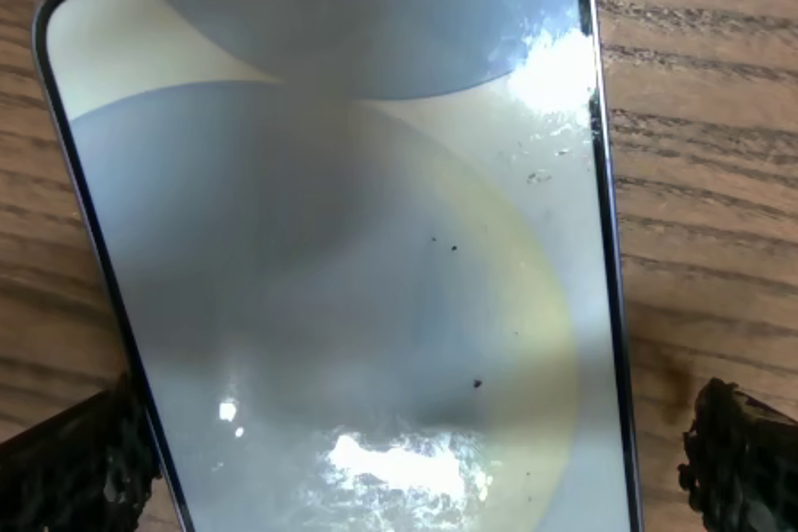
Query: how far left-right is the phone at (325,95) relative to the hand
Answer in inches. Count right as positive.
Result: -0.6
Query: How far forward must the end effector still travel before its fingertips come level with the phone? Answer in inches.
Result: 0.5
Query: Looking at this wrist-camera photo, should the end effector go up or down to be pointed right at the phone?
Result: up
